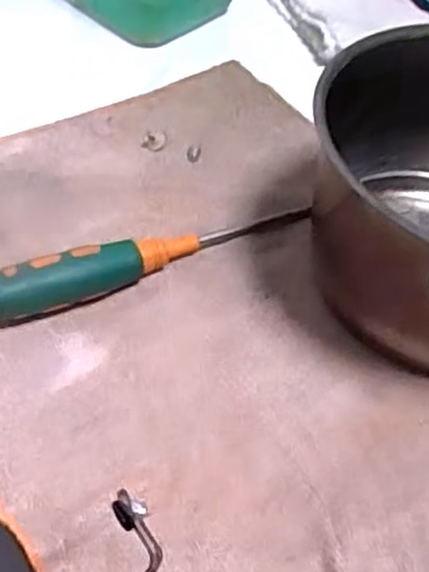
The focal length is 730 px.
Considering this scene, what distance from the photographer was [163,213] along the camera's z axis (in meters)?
0.443

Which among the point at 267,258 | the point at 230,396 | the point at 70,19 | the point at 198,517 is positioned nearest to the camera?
the point at 198,517

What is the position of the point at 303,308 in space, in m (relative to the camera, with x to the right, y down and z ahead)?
(0.049, 0.013, 0.401)

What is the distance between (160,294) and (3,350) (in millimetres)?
88

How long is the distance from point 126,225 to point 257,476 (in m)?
0.172

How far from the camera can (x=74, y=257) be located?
1.244ft

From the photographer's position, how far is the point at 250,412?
0.359 metres

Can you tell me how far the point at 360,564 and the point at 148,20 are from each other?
0.404 m

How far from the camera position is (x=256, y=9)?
644mm

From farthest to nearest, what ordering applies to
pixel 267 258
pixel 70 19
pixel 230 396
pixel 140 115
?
pixel 70 19, pixel 140 115, pixel 267 258, pixel 230 396

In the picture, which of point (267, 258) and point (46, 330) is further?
point (267, 258)

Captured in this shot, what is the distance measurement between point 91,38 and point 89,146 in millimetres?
236

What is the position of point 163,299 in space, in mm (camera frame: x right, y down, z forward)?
(-28, 7, 401)

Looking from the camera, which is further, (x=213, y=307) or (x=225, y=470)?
(x=213, y=307)

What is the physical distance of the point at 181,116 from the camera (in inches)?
19.29

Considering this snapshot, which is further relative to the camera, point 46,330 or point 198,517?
point 46,330

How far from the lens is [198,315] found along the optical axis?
39.6 centimetres

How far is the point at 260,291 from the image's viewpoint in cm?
40.9

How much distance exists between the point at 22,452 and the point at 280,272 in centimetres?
17.3

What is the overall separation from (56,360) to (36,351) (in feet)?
0.039

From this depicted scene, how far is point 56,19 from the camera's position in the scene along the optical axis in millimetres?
649

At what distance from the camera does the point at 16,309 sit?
1.204 ft

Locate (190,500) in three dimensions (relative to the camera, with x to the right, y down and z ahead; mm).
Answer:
(-11, 97, 327)
